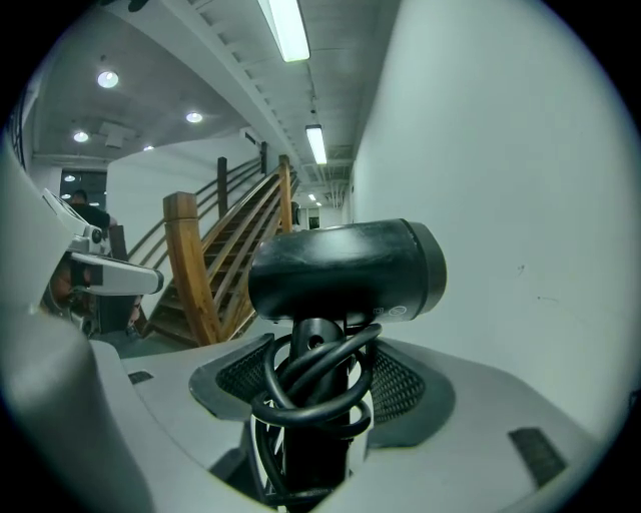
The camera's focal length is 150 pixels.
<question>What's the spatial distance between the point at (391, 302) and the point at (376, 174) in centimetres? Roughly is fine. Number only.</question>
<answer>146</answer>
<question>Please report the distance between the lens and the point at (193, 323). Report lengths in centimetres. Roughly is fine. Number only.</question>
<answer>79</answer>
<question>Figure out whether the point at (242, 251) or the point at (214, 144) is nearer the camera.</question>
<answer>point at (242, 251)</answer>
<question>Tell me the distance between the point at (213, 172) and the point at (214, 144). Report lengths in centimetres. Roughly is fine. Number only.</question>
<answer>62</answer>
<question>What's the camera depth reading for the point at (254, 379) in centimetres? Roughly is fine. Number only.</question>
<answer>8</answer>
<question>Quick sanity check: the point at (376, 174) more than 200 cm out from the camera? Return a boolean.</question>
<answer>false</answer>
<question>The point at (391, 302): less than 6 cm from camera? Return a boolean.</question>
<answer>false</answer>
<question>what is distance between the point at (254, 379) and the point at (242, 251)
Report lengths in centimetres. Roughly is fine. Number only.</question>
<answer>151</answer>
